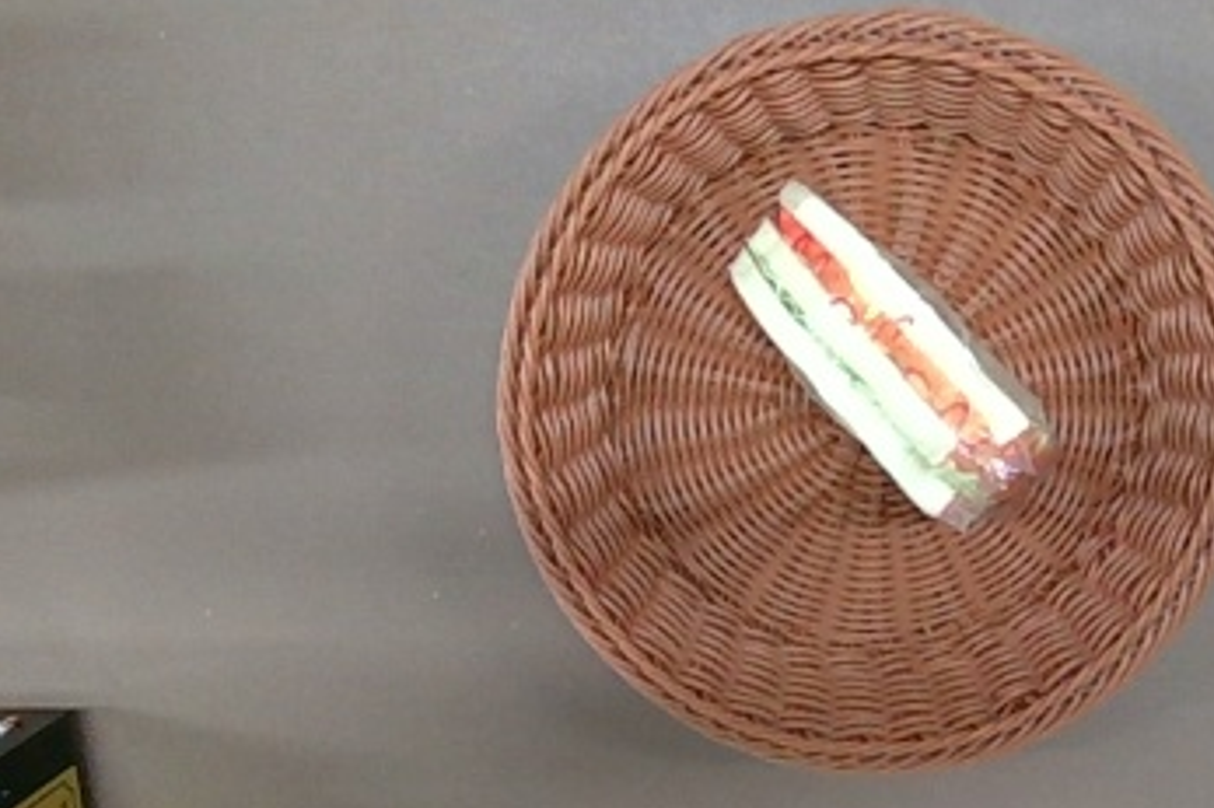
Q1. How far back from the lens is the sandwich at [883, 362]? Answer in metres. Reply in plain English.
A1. It's roughly 0.472 meters from the lens.

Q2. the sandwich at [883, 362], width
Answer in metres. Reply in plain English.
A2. Probably around 0.052 meters.

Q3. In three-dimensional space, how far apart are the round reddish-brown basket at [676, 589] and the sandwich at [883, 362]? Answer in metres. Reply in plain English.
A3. I'd say 0.157 meters.

